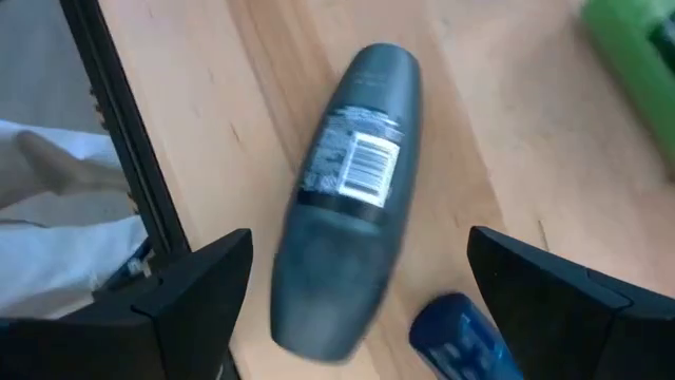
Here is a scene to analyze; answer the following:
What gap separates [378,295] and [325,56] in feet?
0.32

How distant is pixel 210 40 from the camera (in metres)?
0.15

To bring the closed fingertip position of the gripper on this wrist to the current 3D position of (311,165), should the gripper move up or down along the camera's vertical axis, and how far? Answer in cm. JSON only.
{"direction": "up", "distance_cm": 2.7}

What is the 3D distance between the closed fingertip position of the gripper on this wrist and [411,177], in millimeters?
31

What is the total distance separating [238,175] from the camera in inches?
6.19

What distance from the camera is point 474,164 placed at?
135mm

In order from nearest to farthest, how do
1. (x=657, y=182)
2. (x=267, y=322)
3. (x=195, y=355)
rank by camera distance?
1. (x=195, y=355)
2. (x=657, y=182)
3. (x=267, y=322)

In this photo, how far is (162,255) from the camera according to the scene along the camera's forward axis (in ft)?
0.55

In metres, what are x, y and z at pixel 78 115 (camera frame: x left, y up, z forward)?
(0.131, 0.038, 0.173)

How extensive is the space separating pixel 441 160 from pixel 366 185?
1.67 inches

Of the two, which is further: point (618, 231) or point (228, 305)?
point (618, 231)

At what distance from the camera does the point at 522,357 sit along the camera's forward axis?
83 millimetres

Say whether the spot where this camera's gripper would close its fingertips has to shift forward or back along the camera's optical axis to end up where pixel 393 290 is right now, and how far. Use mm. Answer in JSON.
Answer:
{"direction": "forward", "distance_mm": 39}

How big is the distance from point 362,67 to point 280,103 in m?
0.04

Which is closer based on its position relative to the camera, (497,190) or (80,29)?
(497,190)

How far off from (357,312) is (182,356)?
6.1 centimetres

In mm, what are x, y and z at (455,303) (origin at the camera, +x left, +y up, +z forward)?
(-48, -46, 138)

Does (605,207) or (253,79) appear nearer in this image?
(605,207)

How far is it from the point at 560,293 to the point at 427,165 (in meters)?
0.08

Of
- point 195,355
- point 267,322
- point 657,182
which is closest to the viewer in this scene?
point 195,355

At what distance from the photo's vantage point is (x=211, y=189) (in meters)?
0.16

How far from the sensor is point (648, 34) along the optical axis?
3.97 inches

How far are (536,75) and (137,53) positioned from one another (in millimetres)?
175

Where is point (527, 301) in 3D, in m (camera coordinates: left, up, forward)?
(-0.045, -0.026, 0.080)

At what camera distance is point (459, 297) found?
140 millimetres

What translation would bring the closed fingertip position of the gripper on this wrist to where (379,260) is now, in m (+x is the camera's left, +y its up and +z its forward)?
(-0.004, -0.005, 0.006)

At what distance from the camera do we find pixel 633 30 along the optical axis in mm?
103
